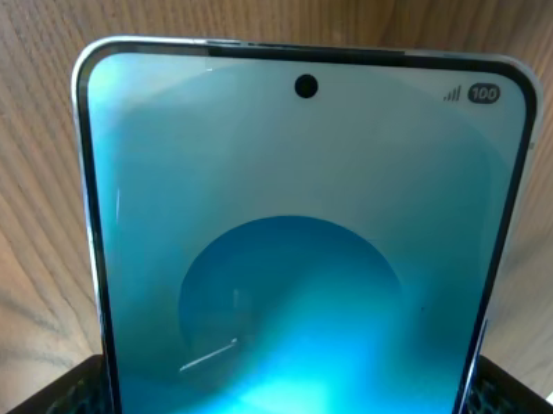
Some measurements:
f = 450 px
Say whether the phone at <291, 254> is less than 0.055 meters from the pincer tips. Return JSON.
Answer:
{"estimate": true}
